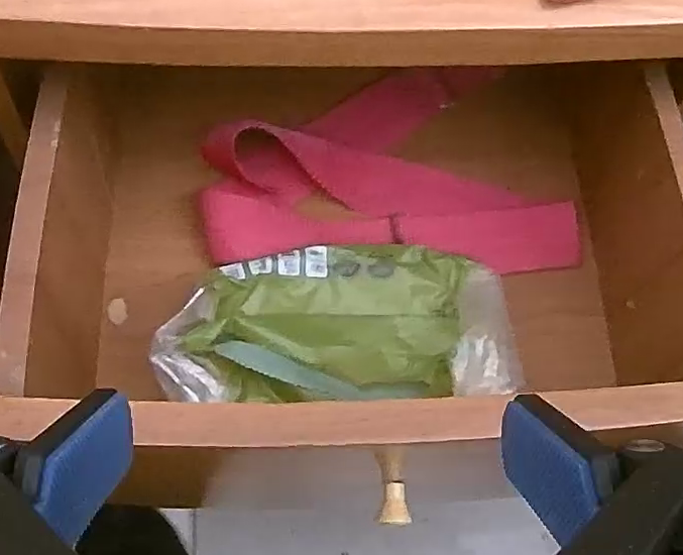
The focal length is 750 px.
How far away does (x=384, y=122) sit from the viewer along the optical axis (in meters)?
0.463

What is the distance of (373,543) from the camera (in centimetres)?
62.0

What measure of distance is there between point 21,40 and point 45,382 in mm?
138

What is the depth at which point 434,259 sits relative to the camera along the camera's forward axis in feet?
1.325

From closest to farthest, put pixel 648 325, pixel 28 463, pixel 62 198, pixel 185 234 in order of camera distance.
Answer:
pixel 28 463
pixel 62 198
pixel 648 325
pixel 185 234

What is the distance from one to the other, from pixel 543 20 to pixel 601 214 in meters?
0.189

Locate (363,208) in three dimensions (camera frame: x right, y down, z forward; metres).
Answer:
(0.013, -0.040, 0.436)

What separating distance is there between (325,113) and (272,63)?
197mm

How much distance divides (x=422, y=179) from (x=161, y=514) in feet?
1.179

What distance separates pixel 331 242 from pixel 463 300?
83 millimetres

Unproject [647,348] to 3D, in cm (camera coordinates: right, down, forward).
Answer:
(15.9, 3.8, 36.9)

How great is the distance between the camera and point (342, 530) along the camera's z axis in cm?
62.5

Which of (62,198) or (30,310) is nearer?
(30,310)

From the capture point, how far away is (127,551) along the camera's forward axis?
1.832 ft

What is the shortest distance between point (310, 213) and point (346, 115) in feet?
0.244

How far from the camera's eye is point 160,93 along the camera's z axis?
0.459m

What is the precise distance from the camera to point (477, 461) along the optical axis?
0.856 ft

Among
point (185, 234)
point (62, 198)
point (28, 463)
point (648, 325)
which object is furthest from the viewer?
point (185, 234)

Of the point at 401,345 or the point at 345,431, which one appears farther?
the point at 401,345

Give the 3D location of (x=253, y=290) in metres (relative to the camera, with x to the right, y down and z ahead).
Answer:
(-0.044, 0.006, 0.375)

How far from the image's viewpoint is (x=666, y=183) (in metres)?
0.342

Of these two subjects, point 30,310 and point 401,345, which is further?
point 401,345

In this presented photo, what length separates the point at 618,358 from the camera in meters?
0.405
